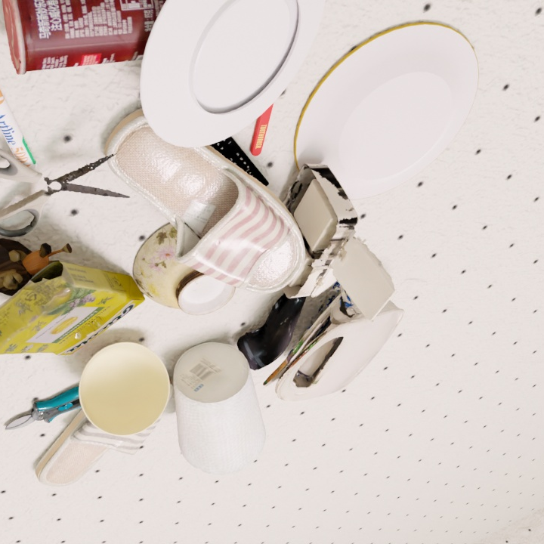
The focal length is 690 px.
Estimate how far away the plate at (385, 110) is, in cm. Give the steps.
Edges: (442, 23), (299, 166)
Actual size across the line of sight ≈ 22.8 cm
Size in pixels = √((442 − 299)² + (166 − 23)²) = 202 px
Distance from the camera = focal length × actual size ÷ size in pixels = 690 × 22.8 ÷ 202 = 77.9 cm
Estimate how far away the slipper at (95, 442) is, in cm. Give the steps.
Edges: (38, 479), (156, 420)
Actual size across the line of sight ≈ 19.4 cm
Size in pixels = √((156 − 38)² + (479 − 420)²) = 132 px
Distance from the camera = focal length × actual size ÷ size in pixels = 690 × 19.4 ÷ 132 = 101.4 cm
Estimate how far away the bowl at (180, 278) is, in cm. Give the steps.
Edges: (145, 239), (216, 310)
Actual size across the line of sight ≈ 11.9 cm
Size in pixels = √((216 − 145)² + (310 − 239)²) = 100 px
Distance from the camera = focal length × actual size ÷ size in pixels = 690 × 11.9 ÷ 100 = 82.1 cm
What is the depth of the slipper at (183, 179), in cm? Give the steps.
Edges: (107, 140), (298, 275)
Actual size across the line of sight ≈ 24.2 cm
Size in pixels = √((298 − 107)² + (275 − 140)²) = 234 px
Distance from the camera = focal length × actual size ÷ size in pixels = 690 × 24.2 ÷ 234 = 71.4 cm
